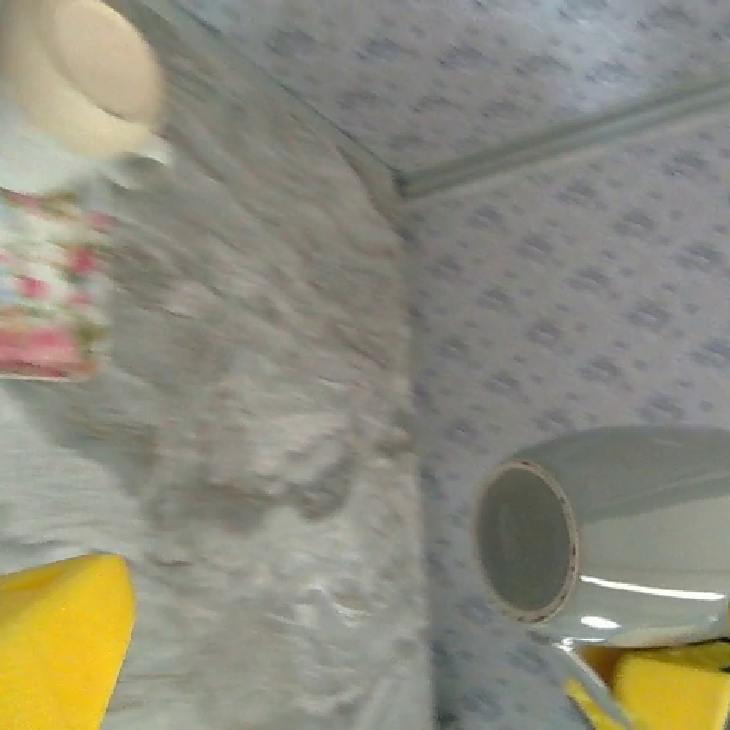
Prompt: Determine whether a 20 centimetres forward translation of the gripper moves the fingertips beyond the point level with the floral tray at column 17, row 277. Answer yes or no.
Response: no

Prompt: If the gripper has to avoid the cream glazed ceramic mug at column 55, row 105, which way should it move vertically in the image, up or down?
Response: down

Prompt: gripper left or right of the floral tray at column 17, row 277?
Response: right

